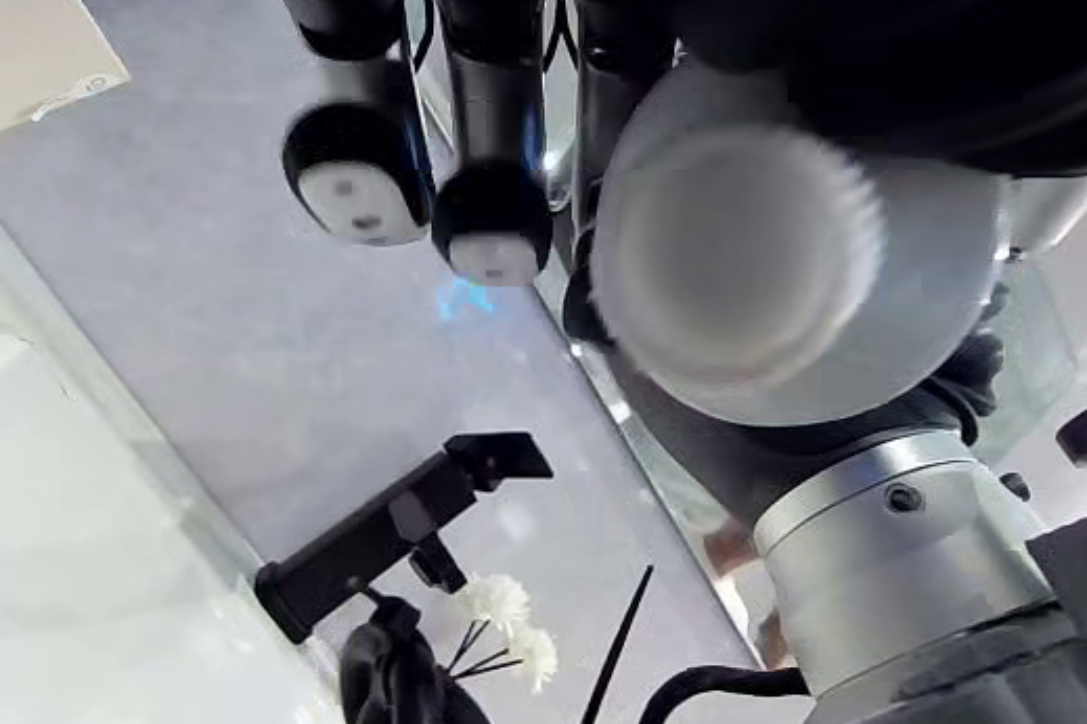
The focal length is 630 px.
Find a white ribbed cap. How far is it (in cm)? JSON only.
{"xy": [744, 245], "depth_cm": 8.4}
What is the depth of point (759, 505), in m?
0.232
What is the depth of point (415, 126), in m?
0.113
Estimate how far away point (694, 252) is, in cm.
8.8
